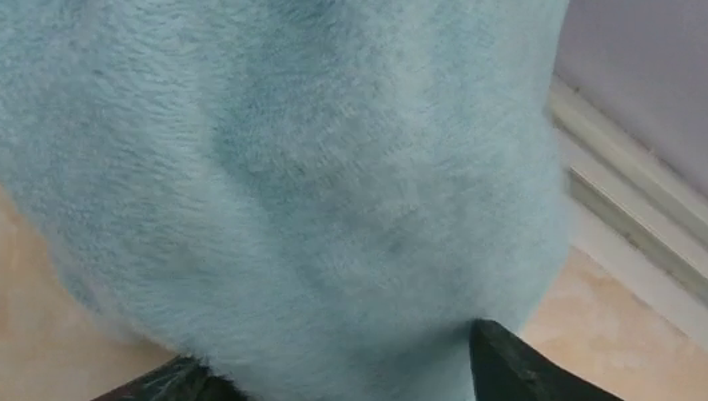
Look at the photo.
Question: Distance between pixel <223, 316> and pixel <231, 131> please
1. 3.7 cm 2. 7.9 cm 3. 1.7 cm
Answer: 1

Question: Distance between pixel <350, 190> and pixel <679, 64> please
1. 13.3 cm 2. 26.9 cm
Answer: 1

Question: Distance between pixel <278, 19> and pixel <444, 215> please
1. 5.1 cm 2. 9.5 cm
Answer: 1

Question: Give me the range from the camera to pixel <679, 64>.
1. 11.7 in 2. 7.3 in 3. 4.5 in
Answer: 2

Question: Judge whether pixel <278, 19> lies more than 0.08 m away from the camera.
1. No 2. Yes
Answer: 2

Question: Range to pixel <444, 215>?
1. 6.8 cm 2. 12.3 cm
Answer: 2

